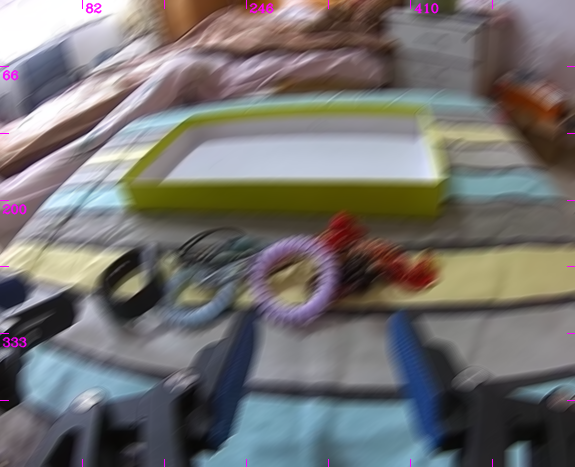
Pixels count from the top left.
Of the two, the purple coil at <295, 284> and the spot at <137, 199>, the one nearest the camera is the purple coil at <295, 284>.
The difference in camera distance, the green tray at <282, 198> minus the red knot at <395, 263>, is 2.0 inches.
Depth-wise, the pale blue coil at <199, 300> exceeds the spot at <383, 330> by 1.5 inches.
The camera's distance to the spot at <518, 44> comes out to 40.1 inches.
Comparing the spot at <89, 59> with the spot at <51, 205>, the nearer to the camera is the spot at <51, 205>.
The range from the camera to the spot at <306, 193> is 9.4 inches.
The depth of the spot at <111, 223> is 11.5 inches.
